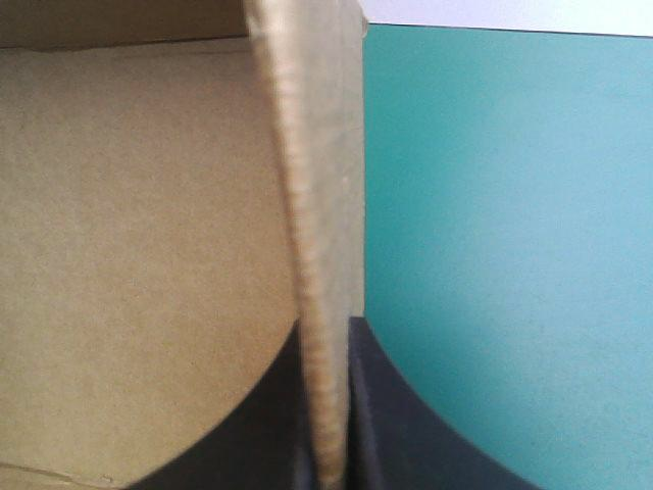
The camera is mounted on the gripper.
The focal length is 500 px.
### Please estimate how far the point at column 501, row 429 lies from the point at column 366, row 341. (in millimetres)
265 mm

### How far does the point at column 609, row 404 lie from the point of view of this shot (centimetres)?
31.0 cm

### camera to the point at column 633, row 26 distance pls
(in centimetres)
40.8 cm

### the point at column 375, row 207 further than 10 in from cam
yes

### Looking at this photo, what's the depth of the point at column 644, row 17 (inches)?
16.1 in

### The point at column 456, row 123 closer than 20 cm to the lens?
no

